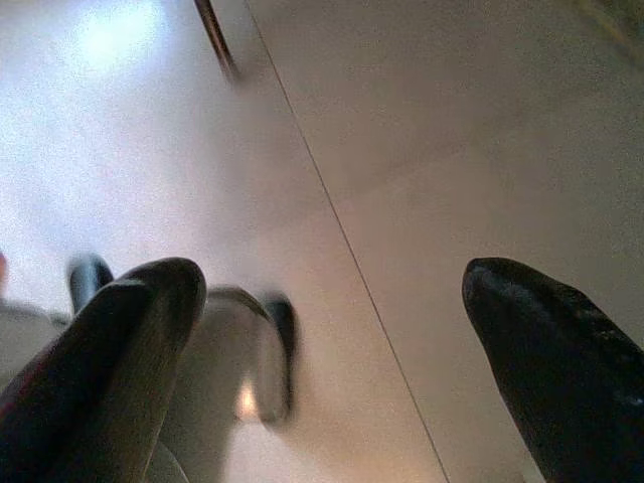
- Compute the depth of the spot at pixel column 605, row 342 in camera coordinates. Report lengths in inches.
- Close to 2.5 in.
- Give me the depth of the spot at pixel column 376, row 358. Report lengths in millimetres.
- It's 608 mm away.
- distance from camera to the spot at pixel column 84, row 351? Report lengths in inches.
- Somewhere near 2.4 in.
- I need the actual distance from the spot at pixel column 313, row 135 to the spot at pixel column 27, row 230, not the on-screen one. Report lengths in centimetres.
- Roughly 48.5 cm.
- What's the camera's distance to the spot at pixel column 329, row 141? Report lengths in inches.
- 24.3 in or so.
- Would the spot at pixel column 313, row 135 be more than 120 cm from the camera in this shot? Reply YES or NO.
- NO
